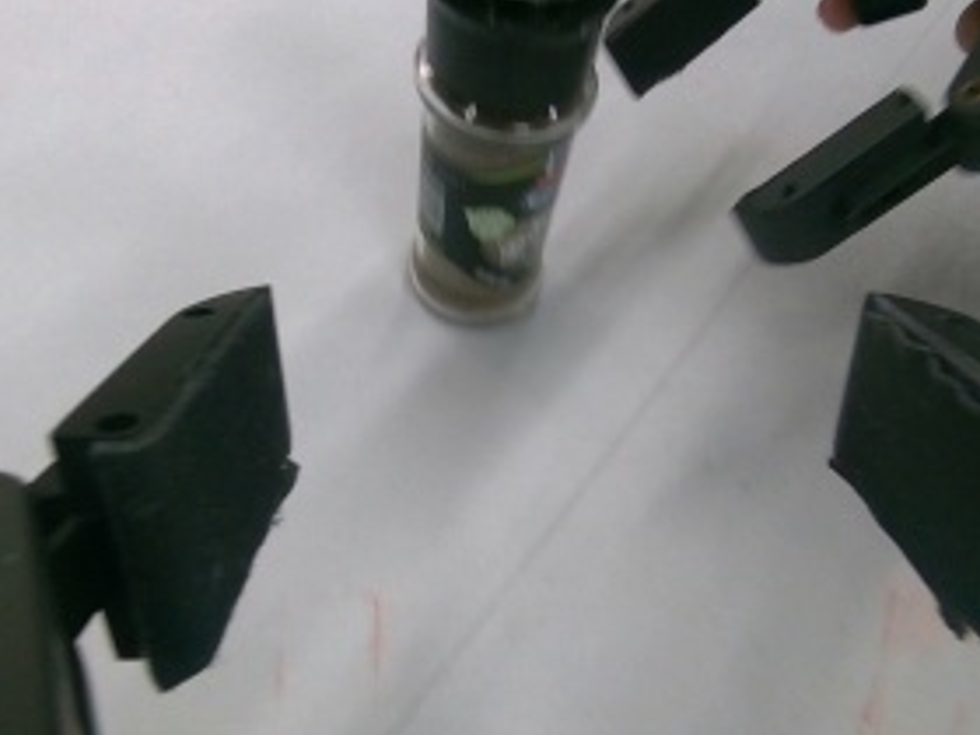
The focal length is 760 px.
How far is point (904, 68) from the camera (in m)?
0.33
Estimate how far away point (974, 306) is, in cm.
26.6
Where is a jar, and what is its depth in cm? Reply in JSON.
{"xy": [495, 183], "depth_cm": 18.0}
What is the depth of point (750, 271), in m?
0.26
